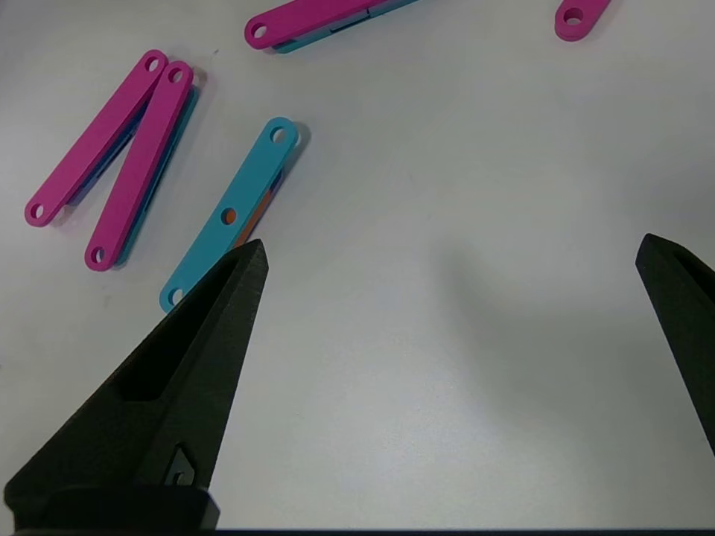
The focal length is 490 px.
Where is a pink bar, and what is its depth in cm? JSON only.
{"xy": [86, 155], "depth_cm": 28.4}
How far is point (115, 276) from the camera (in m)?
0.279
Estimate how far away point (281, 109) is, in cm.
27.0
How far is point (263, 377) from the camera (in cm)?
24.4
